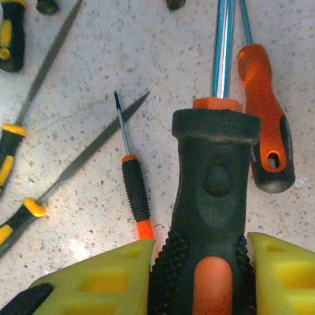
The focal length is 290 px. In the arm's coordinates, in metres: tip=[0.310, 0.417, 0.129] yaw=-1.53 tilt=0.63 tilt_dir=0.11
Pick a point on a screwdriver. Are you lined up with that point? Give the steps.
Screwdriver: pixel (213, 170)
Going straight down, the gripper lands at: (200, 251)
Gap right in the image ~ 0.005 m
Gap up in the image ~ 0.024 m
Image right, in the arm's axes = (cos(yaw), sin(yaw)) = (cos(-1.53), sin(-1.53)) = (0.041, -0.999)
Image up, in the arm's axes = (-sin(yaw), cos(yaw)) = (0.999, 0.041)
Move = gap right * image right + gap up * image up = 0.005 * (0.041, -0.999) + 0.024 * (0.999, 0.041) = (0.024, -0.004) m
New position = tip + move = (0.310, 0.417) + (0.024, -0.004) = (0.334, 0.413) m
Length of the move = sqrt(0.024**2 + (-0.004)**2) = 0.024 m
Lined up (within 0.02 m)? 0.024 >= 0.02, so no
